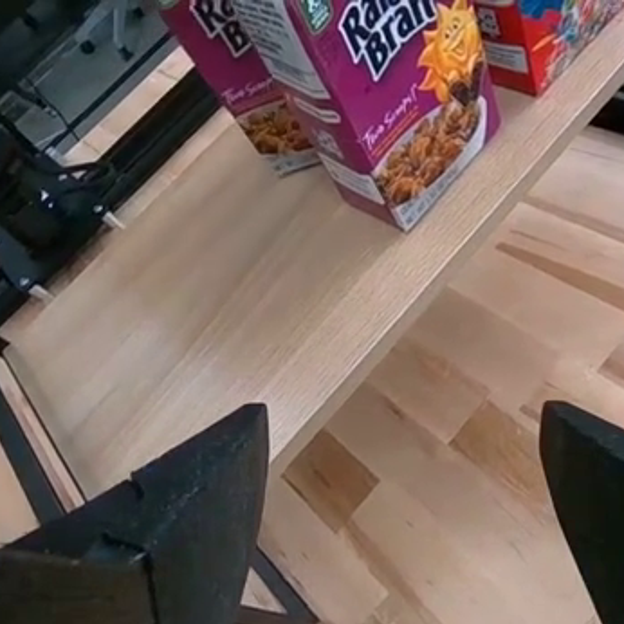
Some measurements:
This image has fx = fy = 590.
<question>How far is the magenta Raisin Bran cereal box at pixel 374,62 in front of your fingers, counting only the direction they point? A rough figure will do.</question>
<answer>5 inches</answer>
